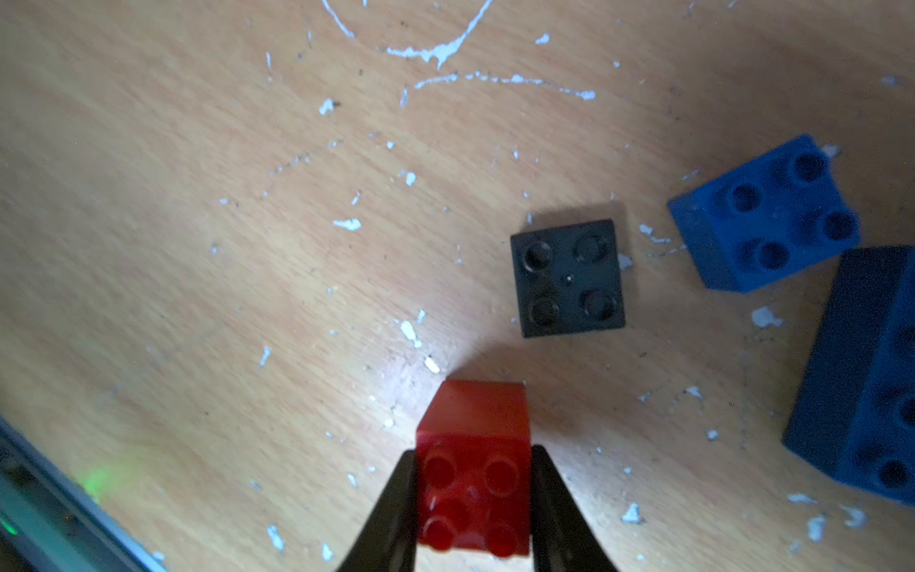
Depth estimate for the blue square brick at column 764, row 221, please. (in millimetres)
91 millimetres

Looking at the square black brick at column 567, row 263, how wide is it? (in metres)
0.031 metres

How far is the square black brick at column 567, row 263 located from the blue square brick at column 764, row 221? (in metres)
0.055 metres

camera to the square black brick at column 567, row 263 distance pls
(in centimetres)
9.8 centimetres

